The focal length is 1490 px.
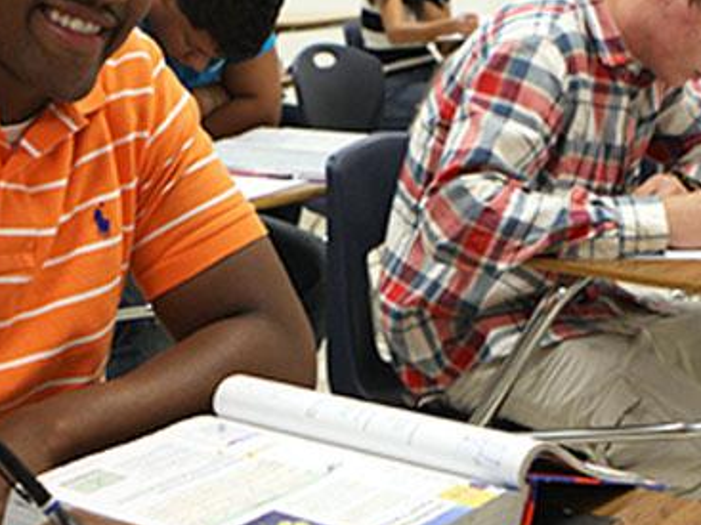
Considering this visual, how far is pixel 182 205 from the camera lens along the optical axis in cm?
143

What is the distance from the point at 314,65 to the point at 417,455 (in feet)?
10.4

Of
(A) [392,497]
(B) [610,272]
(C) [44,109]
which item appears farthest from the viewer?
(B) [610,272]

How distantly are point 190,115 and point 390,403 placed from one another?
96cm

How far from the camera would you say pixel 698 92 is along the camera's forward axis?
260 cm

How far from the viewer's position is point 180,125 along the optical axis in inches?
57.5

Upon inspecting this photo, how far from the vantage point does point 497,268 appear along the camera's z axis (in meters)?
2.19

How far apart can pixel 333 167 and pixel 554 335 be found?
0.43 m

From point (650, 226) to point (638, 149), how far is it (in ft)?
0.92

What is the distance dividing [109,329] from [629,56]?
1.21 metres

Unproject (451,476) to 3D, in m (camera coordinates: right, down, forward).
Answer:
(0.07, 0.15, 1.08)

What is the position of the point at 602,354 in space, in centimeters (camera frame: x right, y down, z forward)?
(38, 14, 225)

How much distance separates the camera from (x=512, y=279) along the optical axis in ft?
7.36

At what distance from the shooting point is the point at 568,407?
7.30 ft

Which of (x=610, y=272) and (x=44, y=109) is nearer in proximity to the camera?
(x=44, y=109)

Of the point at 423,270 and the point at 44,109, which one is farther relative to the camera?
the point at 423,270

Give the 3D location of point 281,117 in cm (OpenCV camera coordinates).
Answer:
(-19, -40, 409)

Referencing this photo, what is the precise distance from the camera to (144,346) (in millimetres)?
2769

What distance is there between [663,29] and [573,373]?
0.55 m

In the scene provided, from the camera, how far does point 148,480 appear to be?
3.52ft

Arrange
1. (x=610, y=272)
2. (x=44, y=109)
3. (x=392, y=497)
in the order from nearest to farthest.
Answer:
(x=392, y=497), (x=44, y=109), (x=610, y=272)

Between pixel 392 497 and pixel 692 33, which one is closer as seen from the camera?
pixel 392 497

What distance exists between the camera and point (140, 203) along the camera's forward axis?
4.67ft
